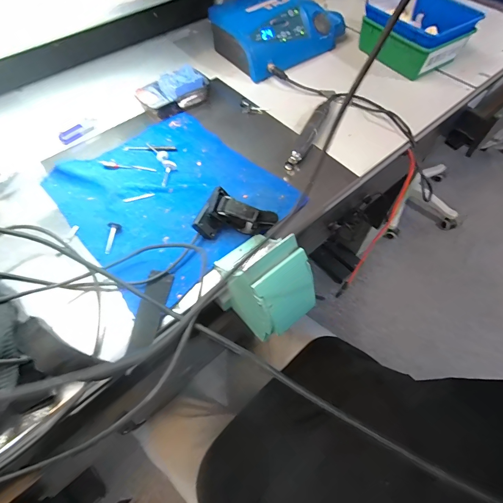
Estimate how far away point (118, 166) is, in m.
0.507
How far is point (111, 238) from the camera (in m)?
0.428
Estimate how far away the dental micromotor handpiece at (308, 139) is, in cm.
55.3
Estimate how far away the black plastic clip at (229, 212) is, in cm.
43.8
